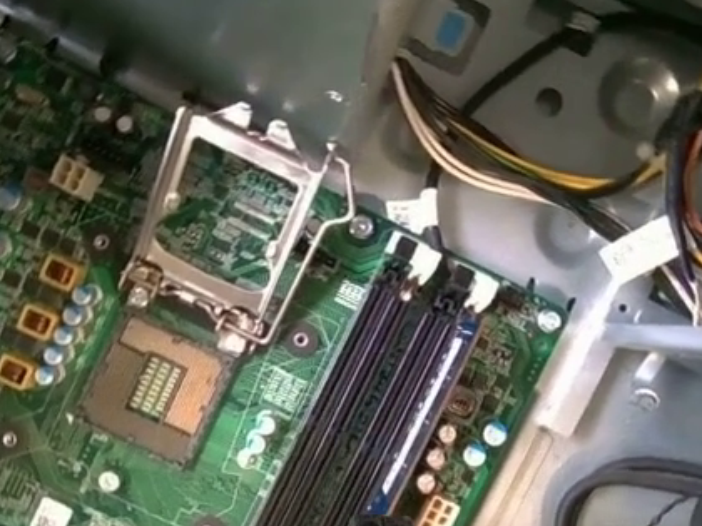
Would a ruler show the open processor socket as wider than 3 in? True or false?

False

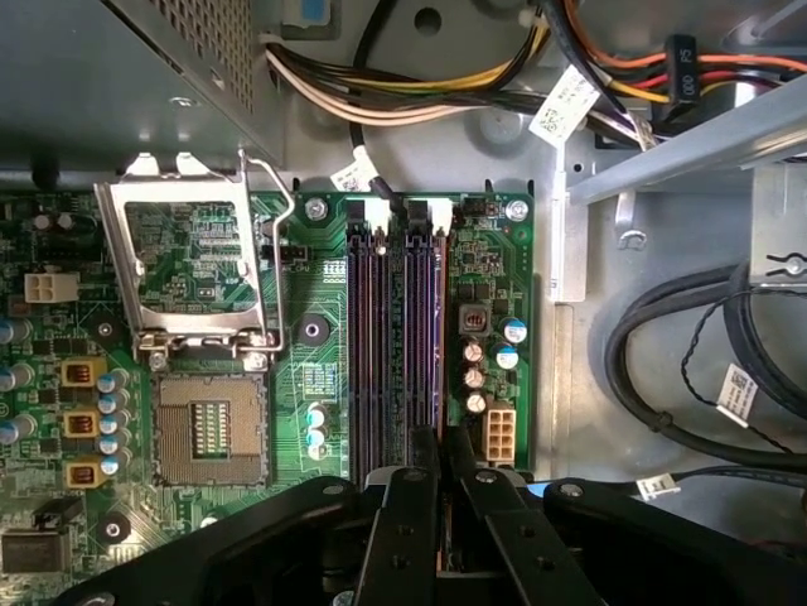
Would a ruler show the processor socket as wider than 1 in? True or false?

True

